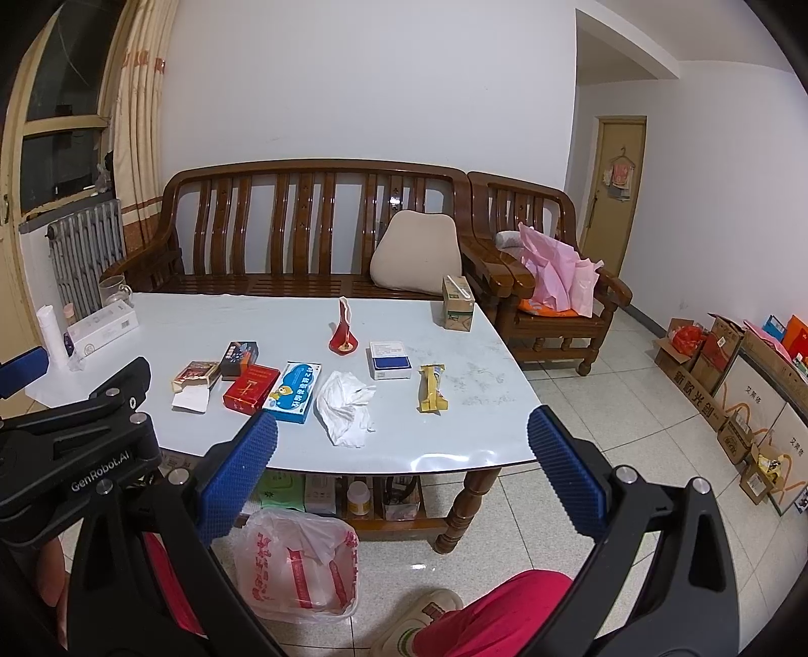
Measured across, the crumpled tissue comes to 7.8 centimeters.
In this photo, of the armchair and the carton, the one closer to the camera is the carton.
